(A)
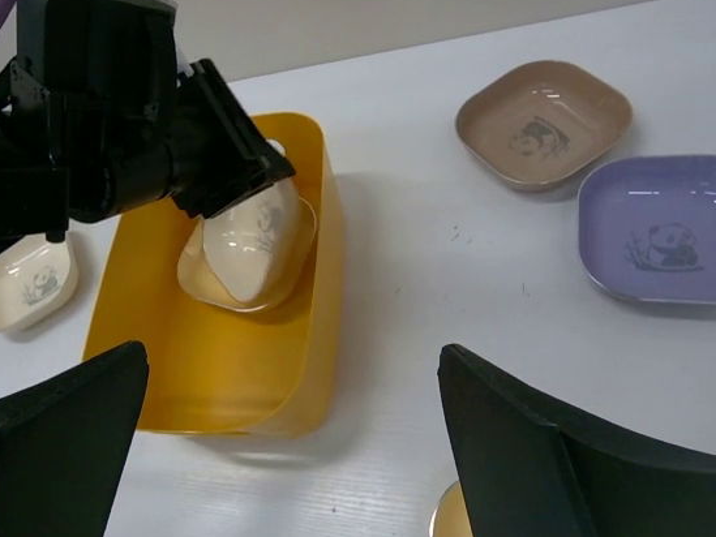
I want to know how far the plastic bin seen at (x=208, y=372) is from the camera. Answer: ~52.8 cm
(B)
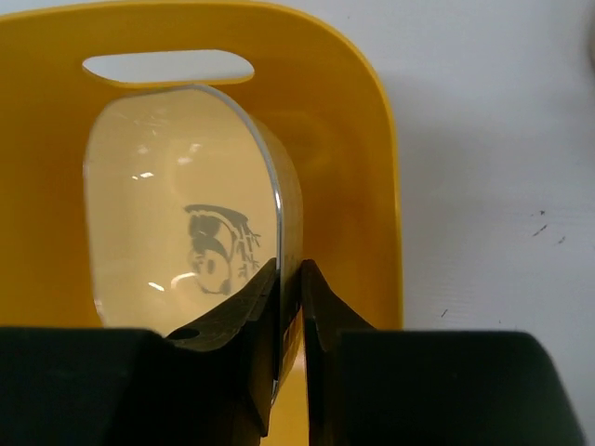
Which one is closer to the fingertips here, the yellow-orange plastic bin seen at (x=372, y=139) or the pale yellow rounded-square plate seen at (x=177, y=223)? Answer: the yellow-orange plastic bin
